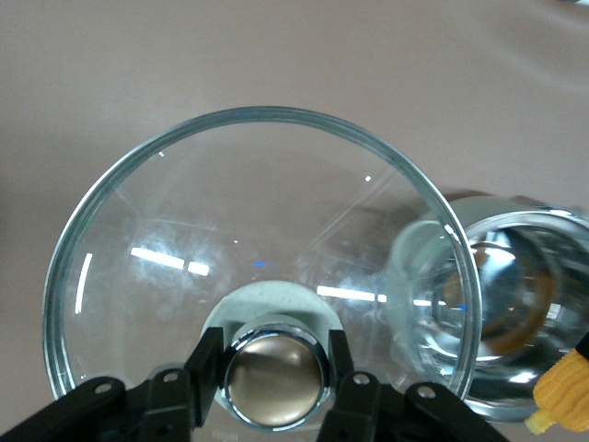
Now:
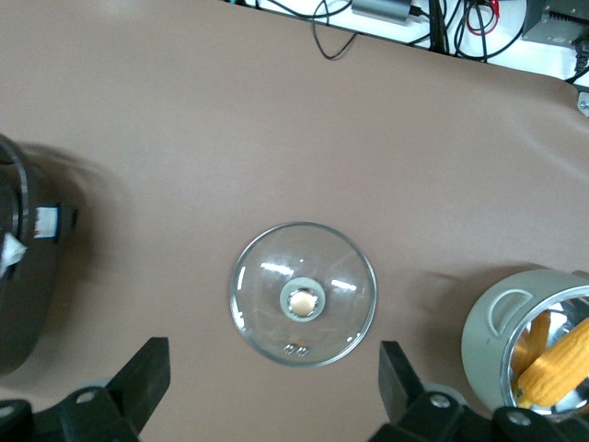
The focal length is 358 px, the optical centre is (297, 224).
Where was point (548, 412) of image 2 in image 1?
[475, 358]
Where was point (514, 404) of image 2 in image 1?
[424, 355]
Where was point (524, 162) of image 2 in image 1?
[464, 63]
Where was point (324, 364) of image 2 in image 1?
hidden
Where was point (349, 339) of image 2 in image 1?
hidden
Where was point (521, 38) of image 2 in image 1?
out of view
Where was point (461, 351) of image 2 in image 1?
hidden
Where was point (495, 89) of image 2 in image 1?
out of view
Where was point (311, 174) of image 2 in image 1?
[200, 91]
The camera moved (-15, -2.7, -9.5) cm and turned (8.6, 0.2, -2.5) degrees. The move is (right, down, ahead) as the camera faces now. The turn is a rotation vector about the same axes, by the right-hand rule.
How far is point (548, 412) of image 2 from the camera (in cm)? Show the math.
Same point in image 1: (475, 358)
Lens distortion: small
Without the rotation = (475, 358) rotated by (-8.6, -0.2, 2.5) degrees = (479, 432)
Parallax in x = 479 - 548 = -69 px
Pixels from centre = 479 - 297 = 182 px
Depth = (focal length · move right - pixels from centre · move ahead) / parallax = (358 · (-15) - 182 · (-9.5)) / (-69) = (-5370 - (-1729)) / (-69) = -3641 / (-69) = 52.8 cm
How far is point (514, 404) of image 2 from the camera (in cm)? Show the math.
Same point in image 1: (424, 355)
Lens distortion: small
Without the rotation = (424, 355) rotated by (-8.6, -0.2, 2.5) degrees = (424, 426)
Parallax in x = 424 - 514 = -90 px
Pixels from centre = 424 - 297 = 127 px
Depth = (focal length · move right - pixels from centre · move ahead) / parallax = (358 · (-15) - 127 · (-9.5)) / (-90) = (-5370 - (-1206.5)) / (-90) = -4163.5 / (-90) = 46.3 cm
